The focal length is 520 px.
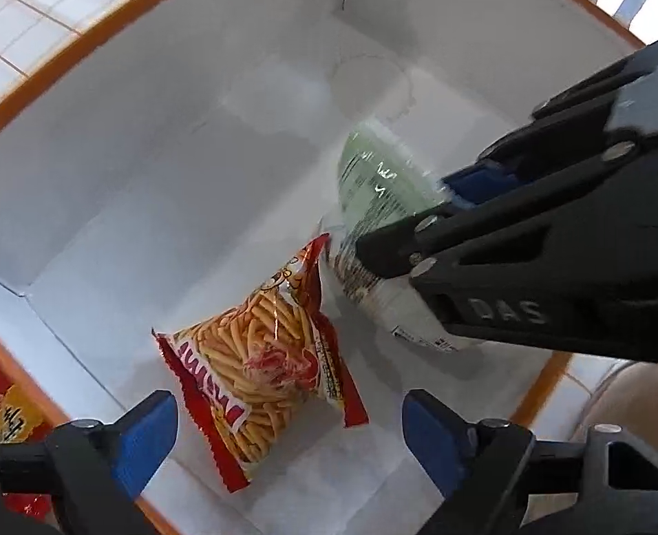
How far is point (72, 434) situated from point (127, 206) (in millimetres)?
196

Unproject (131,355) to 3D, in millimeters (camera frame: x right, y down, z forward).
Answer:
(-98, 44, 238)

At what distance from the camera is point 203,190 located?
272mm

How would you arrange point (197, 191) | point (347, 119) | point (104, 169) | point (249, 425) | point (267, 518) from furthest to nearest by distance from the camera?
point (347, 119), point (197, 191), point (104, 169), point (267, 518), point (249, 425)

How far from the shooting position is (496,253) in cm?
9.4

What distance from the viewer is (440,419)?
117 millimetres

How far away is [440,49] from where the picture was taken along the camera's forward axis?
0.314 metres

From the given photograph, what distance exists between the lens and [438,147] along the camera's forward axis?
11.71 inches

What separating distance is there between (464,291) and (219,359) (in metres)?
0.127

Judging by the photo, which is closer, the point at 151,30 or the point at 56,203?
the point at 151,30

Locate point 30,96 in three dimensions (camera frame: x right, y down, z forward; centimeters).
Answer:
(-11.5, -6.8, 16.8)

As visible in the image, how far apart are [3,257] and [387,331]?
0.192 meters

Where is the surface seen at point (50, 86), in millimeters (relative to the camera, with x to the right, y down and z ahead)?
(-110, -74, 175)

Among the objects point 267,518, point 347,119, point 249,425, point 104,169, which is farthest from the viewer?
point 347,119

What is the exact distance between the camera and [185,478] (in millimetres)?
221

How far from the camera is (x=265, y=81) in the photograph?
30.0 centimetres

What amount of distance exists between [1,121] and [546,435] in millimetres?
291

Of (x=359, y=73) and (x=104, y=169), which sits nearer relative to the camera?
(x=104, y=169)

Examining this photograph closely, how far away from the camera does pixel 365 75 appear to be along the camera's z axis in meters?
0.311

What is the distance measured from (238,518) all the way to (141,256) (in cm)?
14.2

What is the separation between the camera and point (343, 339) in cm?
24.9

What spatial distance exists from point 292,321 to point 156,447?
3.58 inches
